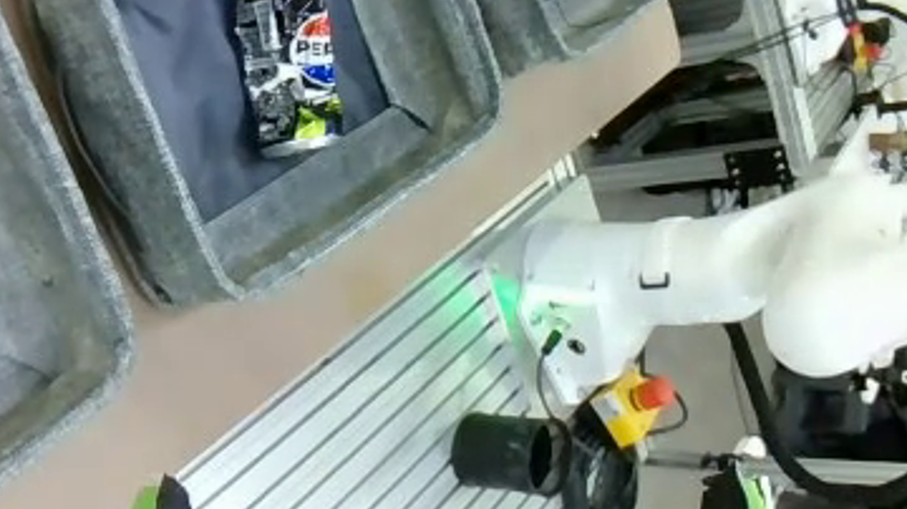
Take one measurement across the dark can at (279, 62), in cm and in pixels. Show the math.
Actual size ≈ 5.8 cm
Edge pixels: (242, 69), (334, 53)
Size in pixels = √((334 − 242)² + (69 − 53)²) = 93 px
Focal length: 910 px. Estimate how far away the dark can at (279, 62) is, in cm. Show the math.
Distance from the camera = focal length × actual size ÷ size in pixels = 910 × 5.8 ÷ 93 = 56.8 cm
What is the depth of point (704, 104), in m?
2.440
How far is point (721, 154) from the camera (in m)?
2.009
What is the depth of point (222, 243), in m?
0.541
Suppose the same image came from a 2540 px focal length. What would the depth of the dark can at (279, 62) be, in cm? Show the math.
Distance from the camera = focal length × actual size ÷ size in pixels = 2540 × 5.8 ÷ 93 = 158.4 cm
